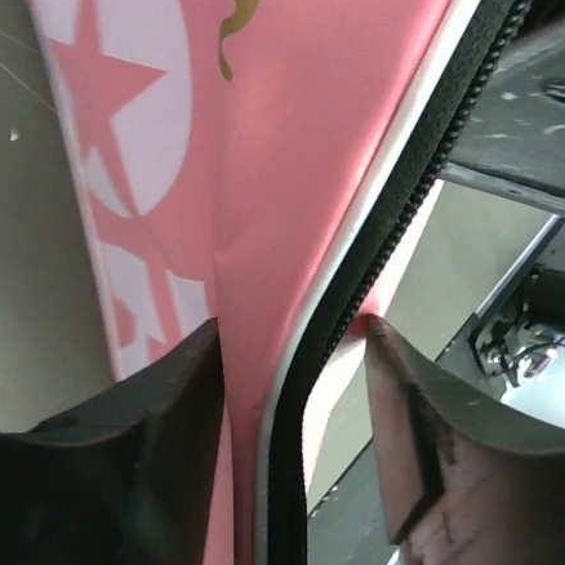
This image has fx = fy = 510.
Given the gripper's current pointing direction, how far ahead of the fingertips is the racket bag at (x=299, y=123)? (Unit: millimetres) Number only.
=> 12
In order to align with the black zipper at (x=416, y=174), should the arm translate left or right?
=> right
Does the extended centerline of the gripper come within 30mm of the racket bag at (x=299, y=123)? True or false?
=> false
